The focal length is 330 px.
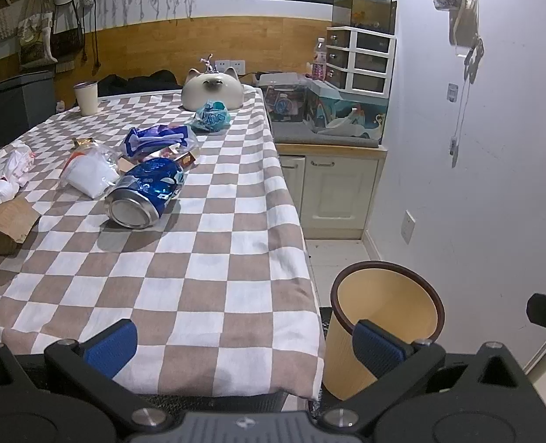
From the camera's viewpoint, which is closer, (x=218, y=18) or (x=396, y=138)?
(x=396, y=138)

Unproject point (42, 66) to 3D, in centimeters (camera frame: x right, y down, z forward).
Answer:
(-137.6, -99.9, 146.5)

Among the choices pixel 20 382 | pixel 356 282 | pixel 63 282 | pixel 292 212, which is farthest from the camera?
pixel 356 282

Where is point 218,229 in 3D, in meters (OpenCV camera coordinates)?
(-0.061, 0.009, 0.361)

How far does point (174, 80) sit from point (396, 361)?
1.821m

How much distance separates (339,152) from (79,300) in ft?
4.299

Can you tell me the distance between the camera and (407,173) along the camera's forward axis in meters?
1.224

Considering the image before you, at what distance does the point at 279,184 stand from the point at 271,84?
1189 millimetres

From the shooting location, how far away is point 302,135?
4.619ft

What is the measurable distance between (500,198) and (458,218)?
0.670ft

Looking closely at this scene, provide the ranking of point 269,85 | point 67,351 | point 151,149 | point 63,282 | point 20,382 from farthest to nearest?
point 269,85 → point 151,149 → point 63,282 → point 67,351 → point 20,382

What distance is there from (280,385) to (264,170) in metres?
0.342

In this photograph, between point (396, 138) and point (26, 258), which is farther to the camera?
point (396, 138)

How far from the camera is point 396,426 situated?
0.172ft

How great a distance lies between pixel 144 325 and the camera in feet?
0.771

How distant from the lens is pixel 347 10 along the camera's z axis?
3.863ft

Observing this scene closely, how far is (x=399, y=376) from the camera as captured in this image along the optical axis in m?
0.074

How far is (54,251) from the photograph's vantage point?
0.308 meters

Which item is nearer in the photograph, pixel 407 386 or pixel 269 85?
pixel 407 386

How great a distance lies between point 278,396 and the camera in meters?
0.204

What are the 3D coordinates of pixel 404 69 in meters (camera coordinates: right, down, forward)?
(0.548, -0.631, 1.165)

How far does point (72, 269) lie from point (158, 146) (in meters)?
0.303

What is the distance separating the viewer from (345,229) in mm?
1653
